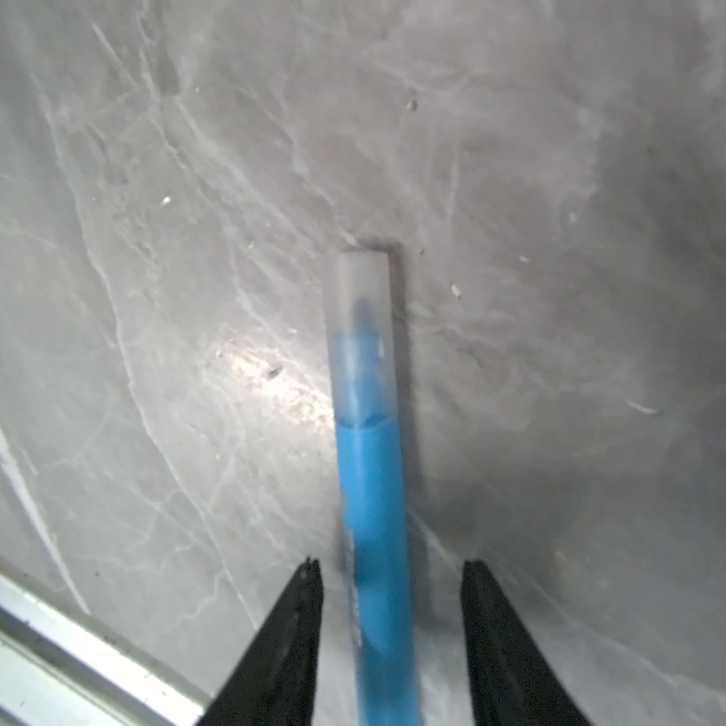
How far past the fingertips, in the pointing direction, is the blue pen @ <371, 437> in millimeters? 10
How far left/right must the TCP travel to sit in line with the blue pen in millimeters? left by 2
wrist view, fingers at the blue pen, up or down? up
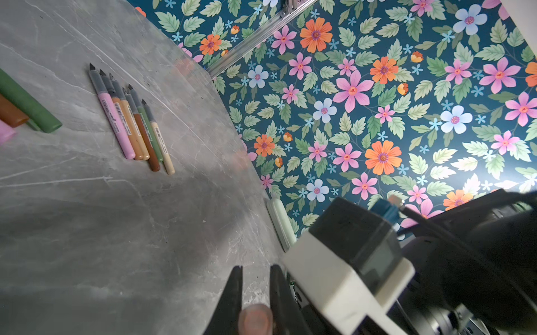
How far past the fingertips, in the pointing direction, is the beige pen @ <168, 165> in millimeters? 188
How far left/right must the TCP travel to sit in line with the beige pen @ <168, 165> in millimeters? left by 127
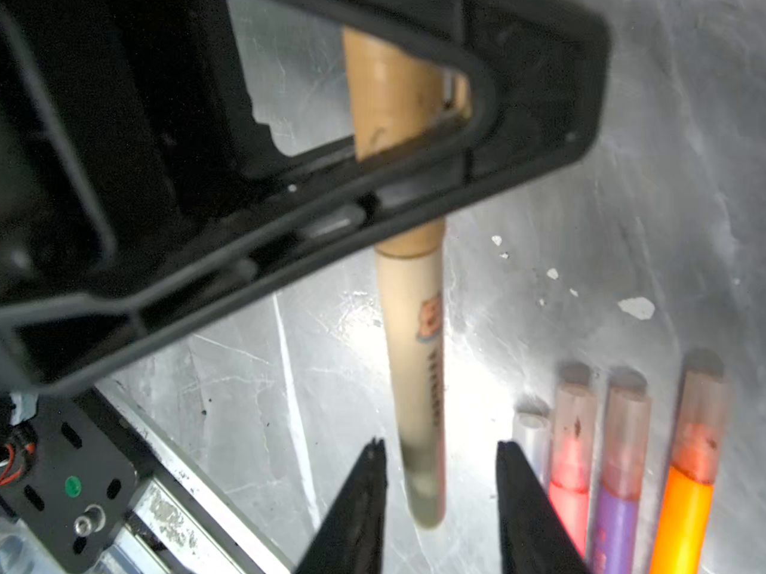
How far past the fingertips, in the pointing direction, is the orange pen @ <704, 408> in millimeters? 46
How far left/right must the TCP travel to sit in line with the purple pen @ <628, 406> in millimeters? right by 74
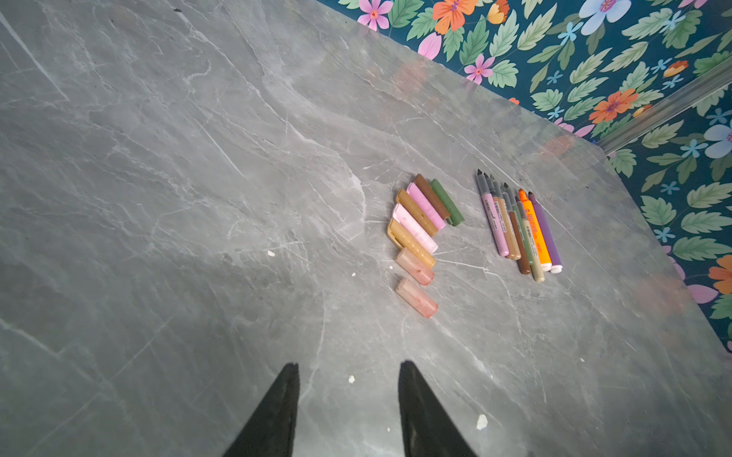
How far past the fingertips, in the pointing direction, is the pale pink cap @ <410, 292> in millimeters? 114
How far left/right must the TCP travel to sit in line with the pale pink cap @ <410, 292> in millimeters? right by 53
